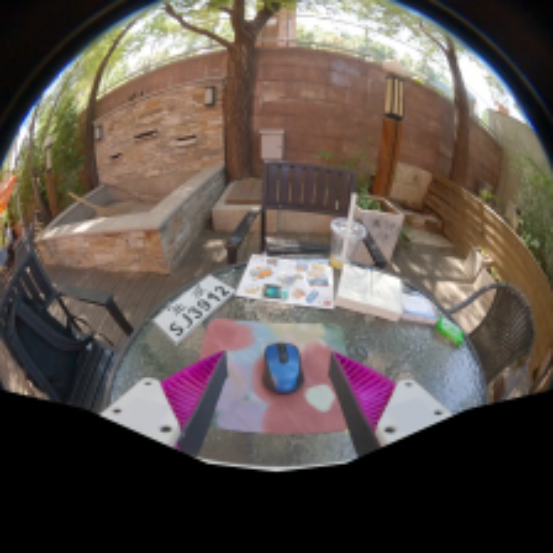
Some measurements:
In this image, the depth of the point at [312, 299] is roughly 0.46 m.
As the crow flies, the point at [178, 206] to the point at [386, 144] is 1.98 m.
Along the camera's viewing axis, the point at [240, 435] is 0.24 m out.
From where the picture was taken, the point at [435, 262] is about 1.93 m away.
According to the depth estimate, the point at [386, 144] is 1.57 m from the camera.
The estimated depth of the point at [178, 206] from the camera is 1.61 m.
